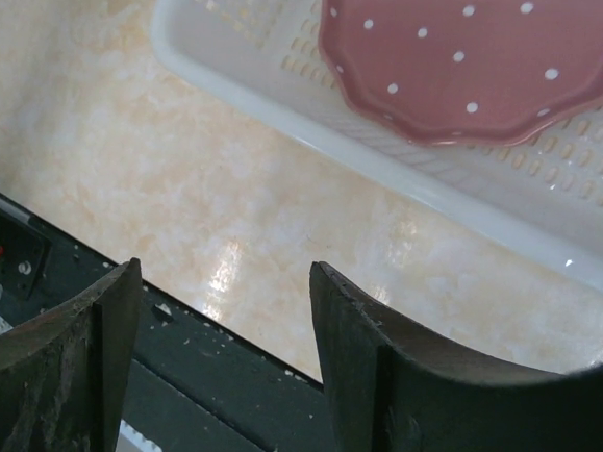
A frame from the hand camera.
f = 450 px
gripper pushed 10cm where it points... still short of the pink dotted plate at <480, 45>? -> Yes
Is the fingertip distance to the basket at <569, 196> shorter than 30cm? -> Yes
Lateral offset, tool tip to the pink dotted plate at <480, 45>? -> Close to 158mm to the right.
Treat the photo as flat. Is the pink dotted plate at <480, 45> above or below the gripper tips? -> The pink dotted plate at <480, 45> appears above the gripper tips in the photo.
